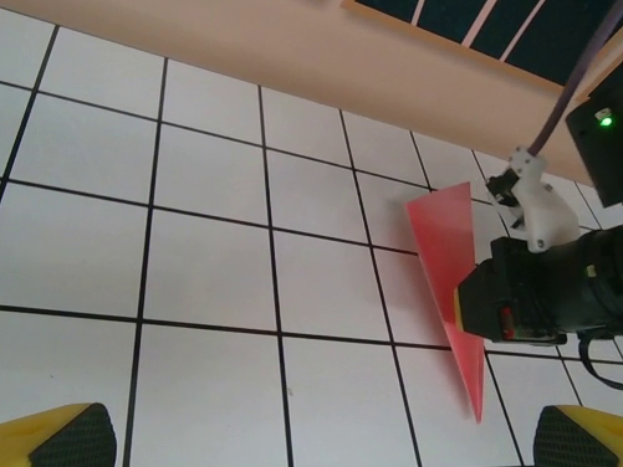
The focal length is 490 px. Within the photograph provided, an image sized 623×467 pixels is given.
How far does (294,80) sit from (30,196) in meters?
0.316

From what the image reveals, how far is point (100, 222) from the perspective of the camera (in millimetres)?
357

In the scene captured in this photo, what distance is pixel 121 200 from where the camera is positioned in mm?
377

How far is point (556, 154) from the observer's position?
70.9 centimetres

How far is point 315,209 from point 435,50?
0.251 m

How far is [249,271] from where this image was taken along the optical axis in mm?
386

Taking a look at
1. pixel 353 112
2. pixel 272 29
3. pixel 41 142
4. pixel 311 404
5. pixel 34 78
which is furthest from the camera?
pixel 353 112

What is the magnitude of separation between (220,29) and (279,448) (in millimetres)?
404

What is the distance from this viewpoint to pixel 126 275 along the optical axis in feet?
1.118

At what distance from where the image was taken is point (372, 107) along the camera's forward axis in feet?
1.988

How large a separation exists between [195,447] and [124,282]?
0.396ft

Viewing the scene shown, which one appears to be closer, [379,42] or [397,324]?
[397,324]

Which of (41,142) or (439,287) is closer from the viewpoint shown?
(41,142)

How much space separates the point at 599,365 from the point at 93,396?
47.9 centimetres

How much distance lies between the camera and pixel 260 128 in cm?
49.9

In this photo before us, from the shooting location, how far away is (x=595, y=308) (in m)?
0.283

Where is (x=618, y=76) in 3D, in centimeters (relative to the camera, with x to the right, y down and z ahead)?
(39.2, -20.0, 62.3)

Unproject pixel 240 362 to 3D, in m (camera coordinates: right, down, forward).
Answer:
(-0.049, 0.089, 0.336)

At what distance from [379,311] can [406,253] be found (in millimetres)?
82

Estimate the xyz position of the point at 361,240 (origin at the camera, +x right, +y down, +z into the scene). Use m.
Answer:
(0.047, 0.007, 0.461)

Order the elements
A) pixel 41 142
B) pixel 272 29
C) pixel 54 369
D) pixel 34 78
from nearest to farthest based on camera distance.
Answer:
pixel 54 369 < pixel 41 142 < pixel 34 78 < pixel 272 29

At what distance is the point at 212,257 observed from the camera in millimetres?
379

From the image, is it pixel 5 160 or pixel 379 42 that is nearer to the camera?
pixel 5 160
